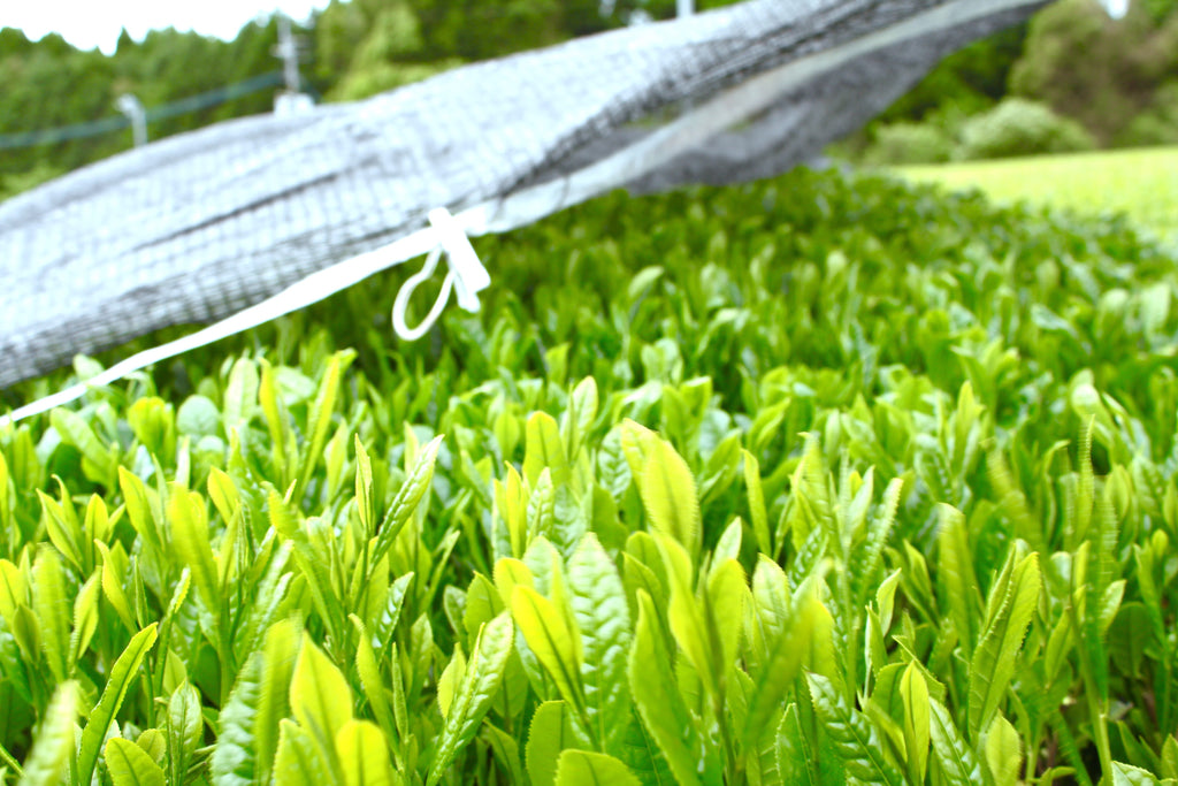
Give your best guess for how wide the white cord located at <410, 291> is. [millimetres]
30 mm.

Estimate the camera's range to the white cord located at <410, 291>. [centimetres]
77.8 cm.

